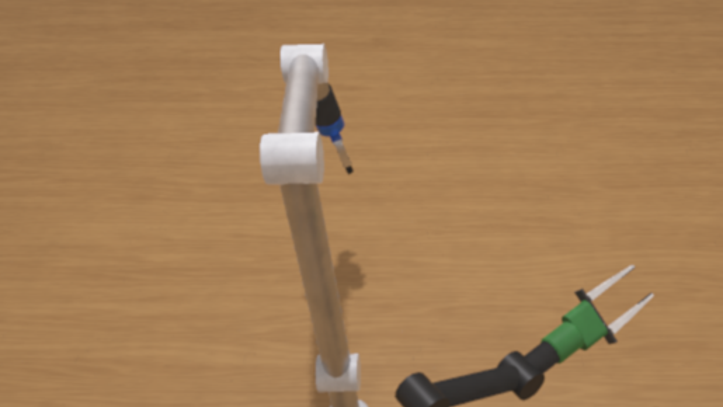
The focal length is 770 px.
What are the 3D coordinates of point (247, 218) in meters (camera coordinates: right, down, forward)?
(-0.299, 0.041, 2.122)

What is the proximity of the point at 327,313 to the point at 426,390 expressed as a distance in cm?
27.5

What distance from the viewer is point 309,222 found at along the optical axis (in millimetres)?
1179

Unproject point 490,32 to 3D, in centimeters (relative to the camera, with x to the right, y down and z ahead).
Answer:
(45.7, -60.3, 276.1)

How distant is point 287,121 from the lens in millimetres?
1192

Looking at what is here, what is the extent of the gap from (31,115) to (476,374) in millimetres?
1919

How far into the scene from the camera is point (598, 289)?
1306 mm

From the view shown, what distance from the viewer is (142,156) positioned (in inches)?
93.51

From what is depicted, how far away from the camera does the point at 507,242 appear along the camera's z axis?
1954 millimetres

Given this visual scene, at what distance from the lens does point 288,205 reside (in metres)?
1.163

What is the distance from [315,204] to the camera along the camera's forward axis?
1.166m

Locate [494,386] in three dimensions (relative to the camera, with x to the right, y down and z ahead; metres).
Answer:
(0.206, 0.286, 1.180)

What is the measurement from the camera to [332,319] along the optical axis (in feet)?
4.372

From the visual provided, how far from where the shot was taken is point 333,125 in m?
1.599

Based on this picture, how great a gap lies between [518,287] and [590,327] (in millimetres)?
553
